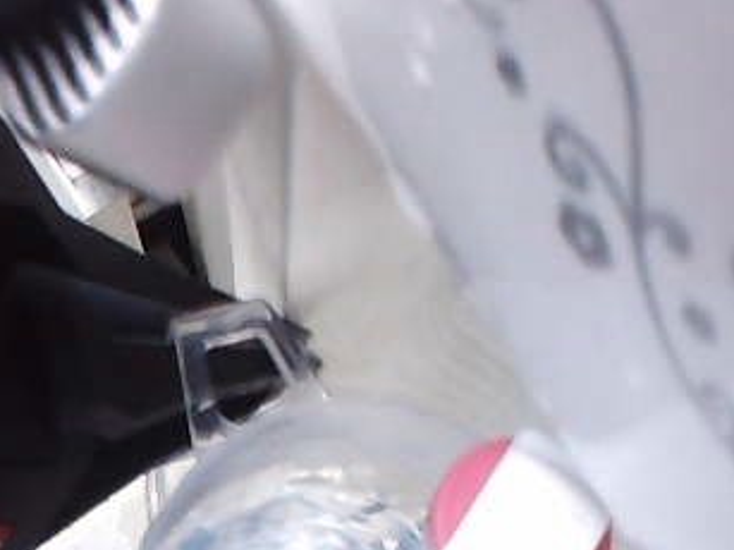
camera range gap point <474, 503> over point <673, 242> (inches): 2
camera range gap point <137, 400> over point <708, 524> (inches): 3
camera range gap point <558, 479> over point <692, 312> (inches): 2
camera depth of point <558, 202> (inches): 4
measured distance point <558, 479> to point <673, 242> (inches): 2
